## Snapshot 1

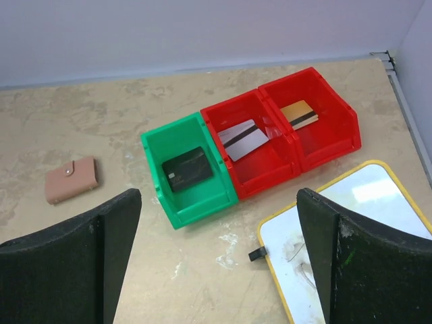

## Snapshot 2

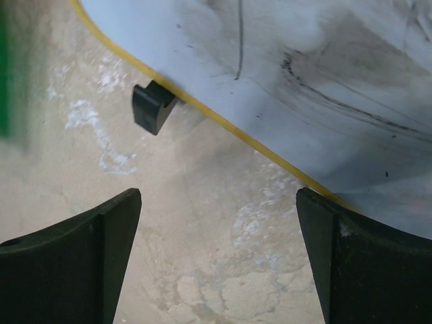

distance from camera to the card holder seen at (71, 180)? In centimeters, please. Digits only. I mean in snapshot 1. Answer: 53.3
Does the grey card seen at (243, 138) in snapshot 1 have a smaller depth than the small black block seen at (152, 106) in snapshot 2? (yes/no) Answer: No
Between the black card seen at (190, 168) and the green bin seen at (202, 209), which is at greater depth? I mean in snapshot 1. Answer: black card
